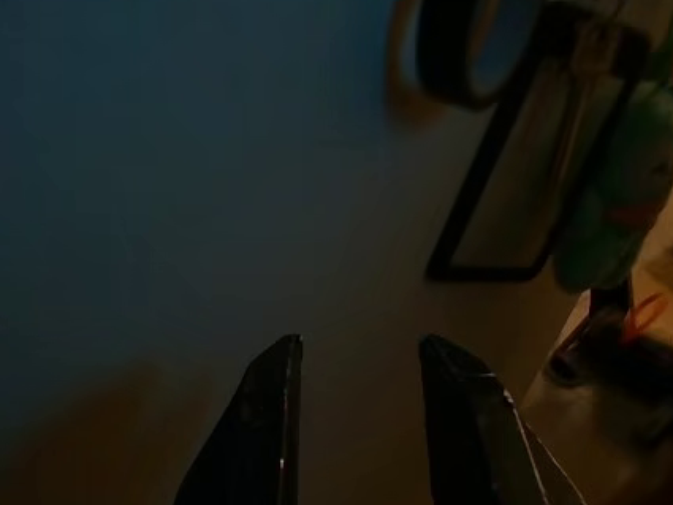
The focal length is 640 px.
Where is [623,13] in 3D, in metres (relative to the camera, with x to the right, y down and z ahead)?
(0.107, -0.089, 0.245)

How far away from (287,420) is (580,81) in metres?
0.185

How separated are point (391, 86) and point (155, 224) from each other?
2.82 inches

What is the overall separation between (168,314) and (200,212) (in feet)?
0.083

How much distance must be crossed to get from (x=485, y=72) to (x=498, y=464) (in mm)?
110

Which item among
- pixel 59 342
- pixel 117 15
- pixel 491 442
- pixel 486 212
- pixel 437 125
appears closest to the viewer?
pixel 491 442

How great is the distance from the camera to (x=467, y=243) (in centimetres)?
24.4

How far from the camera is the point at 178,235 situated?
13.1 centimetres

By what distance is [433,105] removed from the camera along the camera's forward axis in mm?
180

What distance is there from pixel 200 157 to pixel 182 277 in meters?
0.029

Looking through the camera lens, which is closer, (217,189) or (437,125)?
(217,189)

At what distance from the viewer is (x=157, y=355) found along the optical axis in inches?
5.71

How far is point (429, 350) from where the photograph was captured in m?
0.103

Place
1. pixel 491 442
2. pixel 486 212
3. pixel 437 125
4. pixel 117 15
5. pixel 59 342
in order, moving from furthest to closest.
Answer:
pixel 486 212, pixel 437 125, pixel 59 342, pixel 117 15, pixel 491 442

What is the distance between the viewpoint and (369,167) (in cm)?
17.3

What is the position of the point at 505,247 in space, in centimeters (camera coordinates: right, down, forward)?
(6.9, -0.2, 26.4)

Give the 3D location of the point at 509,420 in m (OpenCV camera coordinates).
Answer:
(0.022, 0.022, 0.081)

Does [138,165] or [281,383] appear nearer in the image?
[281,383]

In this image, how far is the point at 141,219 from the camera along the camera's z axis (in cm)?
12.2

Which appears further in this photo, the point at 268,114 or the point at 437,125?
the point at 437,125

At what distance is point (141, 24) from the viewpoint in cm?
10.2

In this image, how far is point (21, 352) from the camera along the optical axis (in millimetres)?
116
